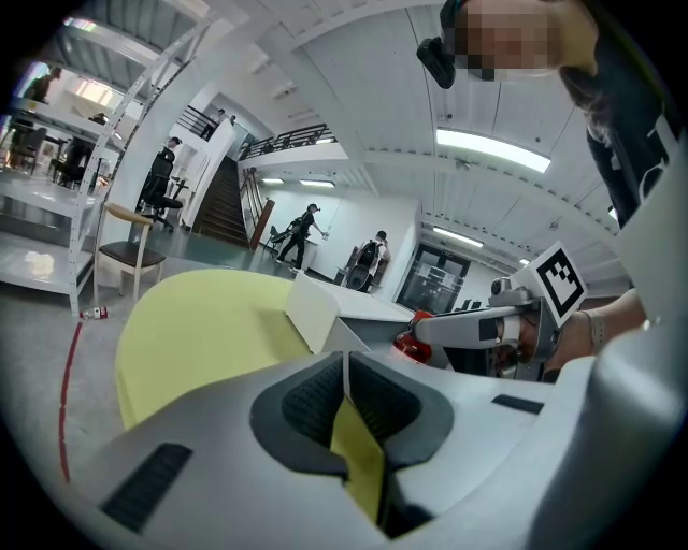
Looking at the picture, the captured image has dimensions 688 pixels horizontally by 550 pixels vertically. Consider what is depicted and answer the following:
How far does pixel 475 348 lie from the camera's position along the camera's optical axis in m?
0.11

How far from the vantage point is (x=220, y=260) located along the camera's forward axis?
5.604ft

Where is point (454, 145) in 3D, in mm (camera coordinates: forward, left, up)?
(1244, -1161, 1354)

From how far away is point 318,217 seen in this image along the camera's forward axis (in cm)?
421.6

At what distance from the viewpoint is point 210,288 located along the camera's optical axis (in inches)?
9.81

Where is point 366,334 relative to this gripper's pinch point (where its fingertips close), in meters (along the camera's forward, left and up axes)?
(0.161, -0.031, -0.052)

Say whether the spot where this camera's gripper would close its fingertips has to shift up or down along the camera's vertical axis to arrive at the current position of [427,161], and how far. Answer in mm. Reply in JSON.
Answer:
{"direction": "up", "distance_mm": 1743}

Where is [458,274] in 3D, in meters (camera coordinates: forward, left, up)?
(4.303, -3.452, -0.011)

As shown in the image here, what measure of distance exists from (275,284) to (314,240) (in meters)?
3.85

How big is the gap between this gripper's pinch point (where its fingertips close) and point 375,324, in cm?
17.4

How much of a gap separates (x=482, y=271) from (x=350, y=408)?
5.65m

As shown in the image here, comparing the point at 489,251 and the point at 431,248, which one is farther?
the point at 431,248

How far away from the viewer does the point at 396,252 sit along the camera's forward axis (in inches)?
132.67

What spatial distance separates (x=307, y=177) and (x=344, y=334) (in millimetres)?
4978

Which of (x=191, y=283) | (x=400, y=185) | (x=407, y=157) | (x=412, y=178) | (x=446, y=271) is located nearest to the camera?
(x=191, y=283)

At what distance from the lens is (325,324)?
0.20 m

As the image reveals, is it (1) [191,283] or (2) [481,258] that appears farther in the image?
(2) [481,258]

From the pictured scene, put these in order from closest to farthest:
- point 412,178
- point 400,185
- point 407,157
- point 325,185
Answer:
point 407,157 < point 412,178 < point 400,185 < point 325,185

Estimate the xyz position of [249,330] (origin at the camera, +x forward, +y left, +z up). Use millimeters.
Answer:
(200, 129, -78)

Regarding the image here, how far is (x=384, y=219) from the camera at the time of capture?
11.545 feet

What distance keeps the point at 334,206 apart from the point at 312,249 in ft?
4.25

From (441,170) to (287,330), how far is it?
2.77 meters

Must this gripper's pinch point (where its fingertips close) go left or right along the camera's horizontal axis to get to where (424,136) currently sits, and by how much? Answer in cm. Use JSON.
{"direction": "right", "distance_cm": 109.1}

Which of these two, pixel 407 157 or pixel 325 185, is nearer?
pixel 407 157

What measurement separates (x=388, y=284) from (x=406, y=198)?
6.605 ft

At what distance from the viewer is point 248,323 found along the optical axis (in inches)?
8.38

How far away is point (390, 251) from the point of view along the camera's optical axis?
11.194ft
